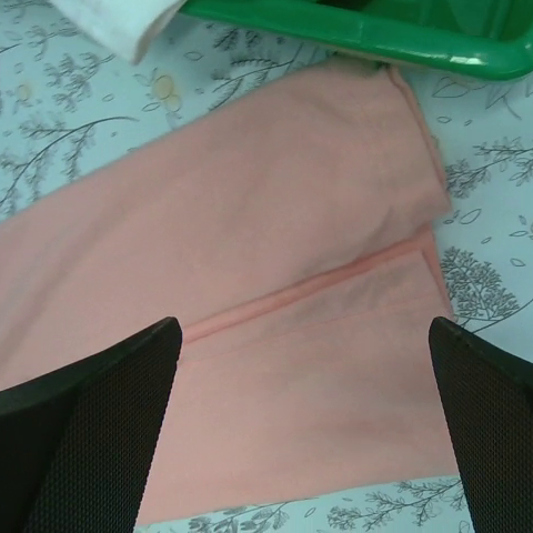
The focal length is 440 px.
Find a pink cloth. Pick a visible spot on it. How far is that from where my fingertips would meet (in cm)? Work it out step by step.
Where the fingertips would meet: at (303, 327), depth ≈ 14.9 cm
Pink cloth: at (269, 224), depth ≈ 23.7 cm
Forward = object depth − fingertip depth = 23.7 − 14.9 = 8.8 cm
Right of the fingertips ≈ -2.0 cm
Down from the fingertips ≈ -4.4 cm
Straight-line distance = √(forward² + right² + down²) = √(8.8² + (-2.0)² + (-4.4)²) = 10.0 cm
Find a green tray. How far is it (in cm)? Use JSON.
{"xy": [486, 39], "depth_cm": 14.1}
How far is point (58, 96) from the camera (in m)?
0.251
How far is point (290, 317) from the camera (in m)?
0.247
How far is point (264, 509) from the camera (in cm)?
28.5
